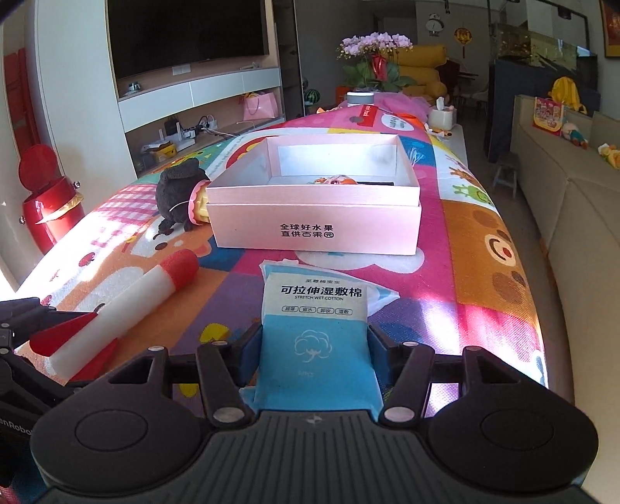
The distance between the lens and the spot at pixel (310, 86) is 321.1 cm.
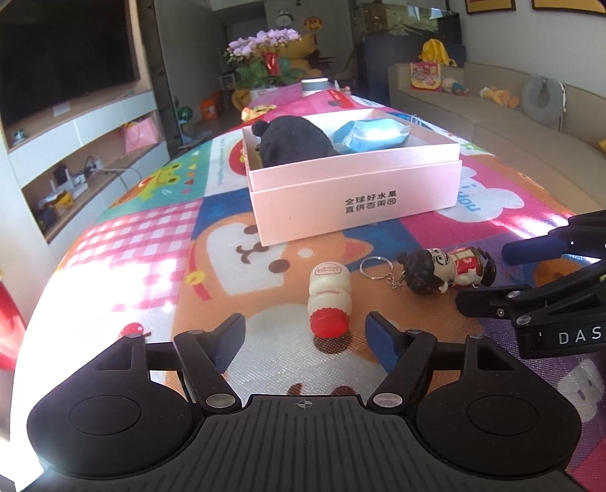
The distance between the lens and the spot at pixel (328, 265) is 17.5 cm.
